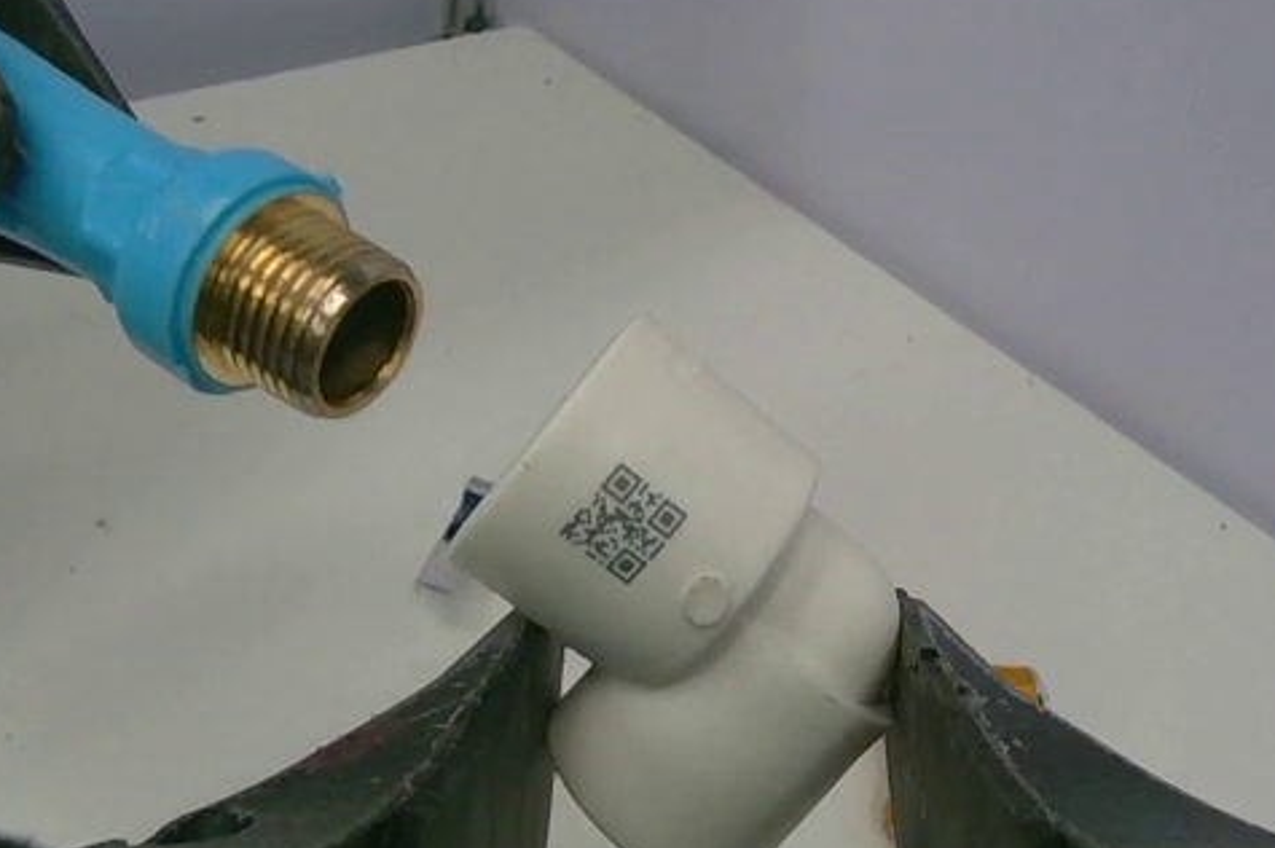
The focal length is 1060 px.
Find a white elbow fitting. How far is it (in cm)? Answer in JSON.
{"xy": [653, 527], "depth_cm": 11.6}
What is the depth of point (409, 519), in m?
0.47
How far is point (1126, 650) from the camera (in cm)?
53.4
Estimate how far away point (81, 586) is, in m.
0.41
